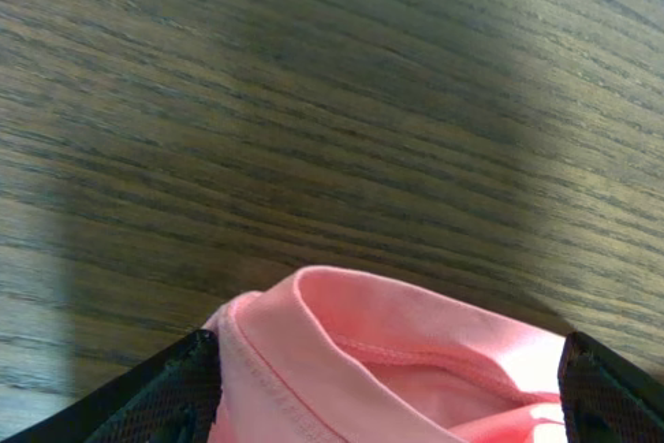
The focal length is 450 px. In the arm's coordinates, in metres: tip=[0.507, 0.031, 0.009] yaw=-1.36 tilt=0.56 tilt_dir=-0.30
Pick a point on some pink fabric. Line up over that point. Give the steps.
Pink fabric: pixel (452, 373)
Where the gripper would land: (364, 337)
Gap right in the image ≈ 0.026 m
Gap up in the image ≈ -0.013 m
Image right, in the arm's axes = (cos(yaw), sin(yaw)) = (cos(-1.36), sin(-1.36)) = (0.209, -0.978)
Image up, in the arm's axes = (-sin(yaw), cos(yaw)) = (0.978, 0.209)
Move = gap right × image right + gap up × image up = 0.026 × (0.209, -0.978) + (-0.013) × (0.978, 0.209) = (-0.007, -0.028) m
Target = tip + move = (0.507, 0.031) + (-0.007, -0.028) = (0.500, 0.003) m
Distance to move = √((-0.007)² + (-0.028)²) = 0.029 m
Lined up to begin with (within 0.02 m)? 0.029 ≥ 0.02, so no
